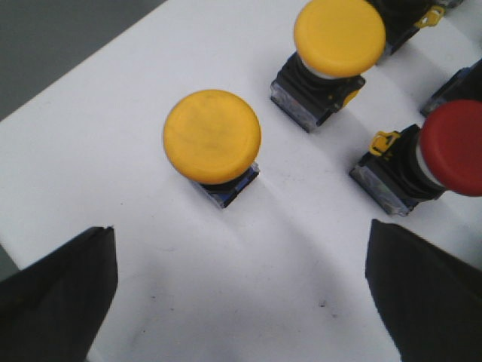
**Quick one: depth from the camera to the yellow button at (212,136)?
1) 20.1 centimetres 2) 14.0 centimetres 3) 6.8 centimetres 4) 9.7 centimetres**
2

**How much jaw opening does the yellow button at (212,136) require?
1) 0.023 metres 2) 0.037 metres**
2

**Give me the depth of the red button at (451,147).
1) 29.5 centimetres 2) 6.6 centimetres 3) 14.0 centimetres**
3

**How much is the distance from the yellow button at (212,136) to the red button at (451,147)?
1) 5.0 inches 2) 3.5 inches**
2

